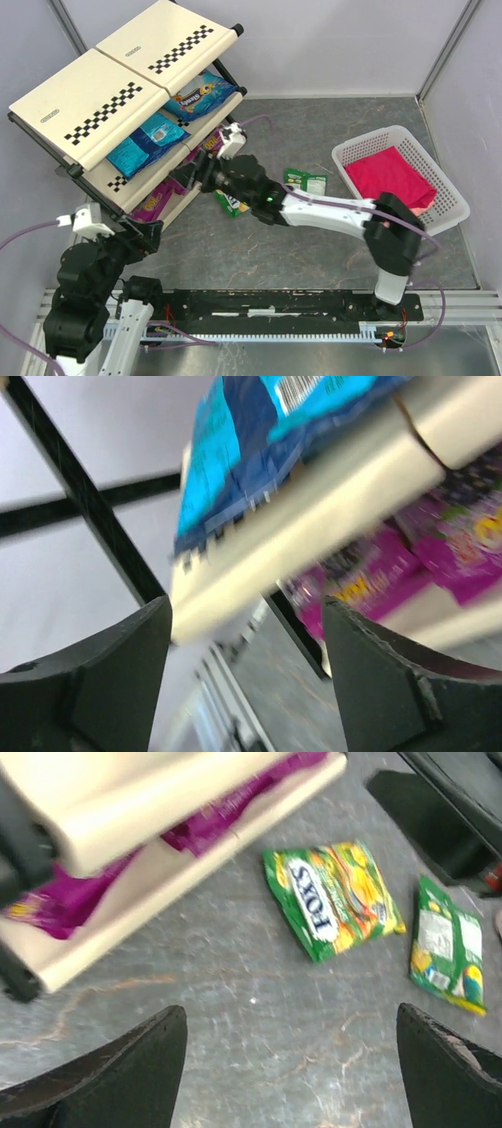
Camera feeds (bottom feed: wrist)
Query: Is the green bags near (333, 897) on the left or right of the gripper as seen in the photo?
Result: right
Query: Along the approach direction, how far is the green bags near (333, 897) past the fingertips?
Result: approx. 28.4 cm
